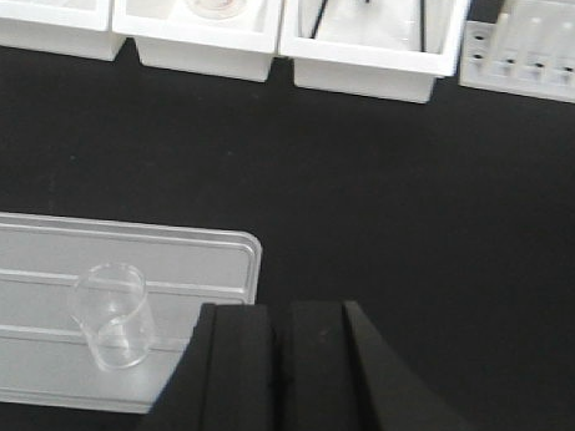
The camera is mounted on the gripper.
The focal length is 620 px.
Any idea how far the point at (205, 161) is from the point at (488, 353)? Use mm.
268 millimetres
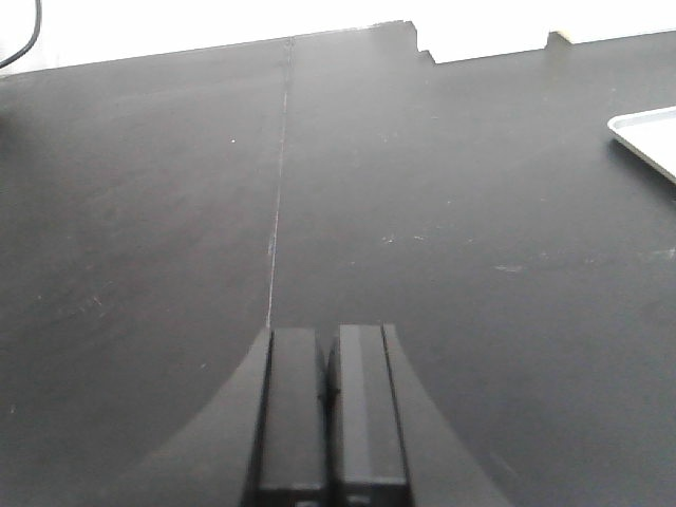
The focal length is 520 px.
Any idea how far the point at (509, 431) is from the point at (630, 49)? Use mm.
501 millimetres
